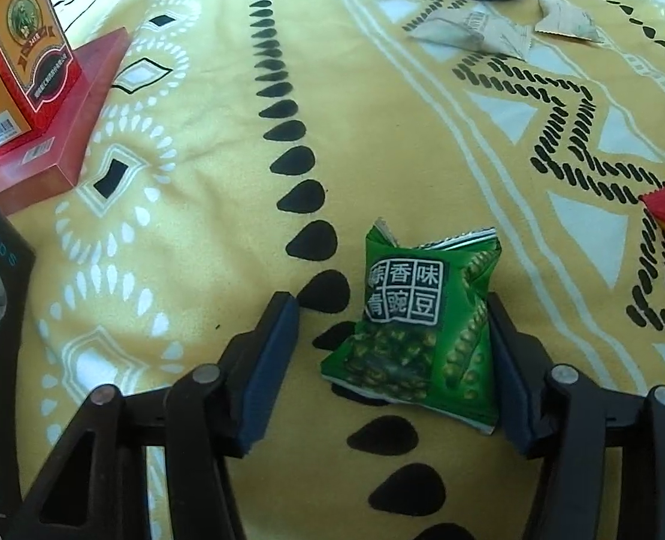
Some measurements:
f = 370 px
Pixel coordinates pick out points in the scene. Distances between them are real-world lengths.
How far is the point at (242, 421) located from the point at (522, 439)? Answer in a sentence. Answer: That's roughly 6.0 cm.
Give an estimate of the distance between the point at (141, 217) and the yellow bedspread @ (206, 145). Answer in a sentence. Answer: That's roughly 4.5 cm.
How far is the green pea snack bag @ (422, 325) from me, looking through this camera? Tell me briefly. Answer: Maybe 9.2 cm.
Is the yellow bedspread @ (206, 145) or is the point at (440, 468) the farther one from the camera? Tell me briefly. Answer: The yellow bedspread @ (206, 145), I'd say.
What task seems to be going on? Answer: The gripper seems to be picking up or putting down a small green snack packet.
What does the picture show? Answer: A black two-fingered gripper is around a small green snack packet on a yellow patterned cloth, with red boxes and other small packets nearby.
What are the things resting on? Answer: A yellow patterned cloth
